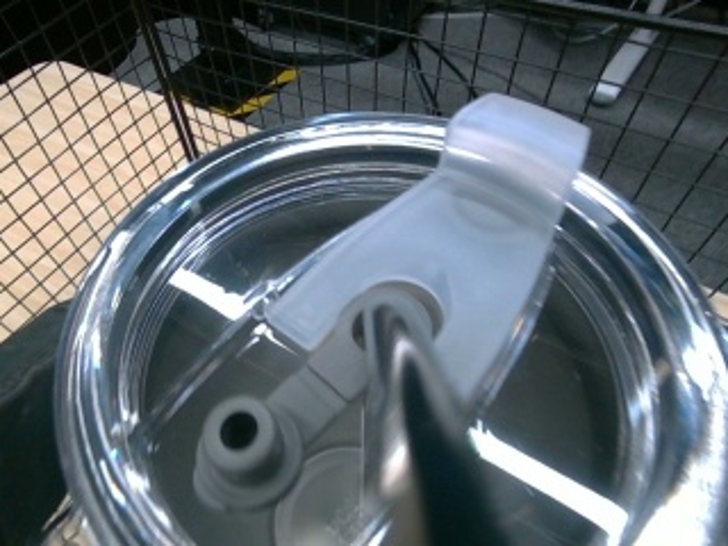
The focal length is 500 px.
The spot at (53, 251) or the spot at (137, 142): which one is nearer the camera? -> the spot at (53, 251)
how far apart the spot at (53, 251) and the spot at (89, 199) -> 4.6 centimetres
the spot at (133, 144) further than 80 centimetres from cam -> no
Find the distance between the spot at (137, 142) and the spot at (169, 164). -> 4.1 centimetres
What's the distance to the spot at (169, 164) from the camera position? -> 35.2 centimetres
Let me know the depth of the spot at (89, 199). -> 33.9 centimetres
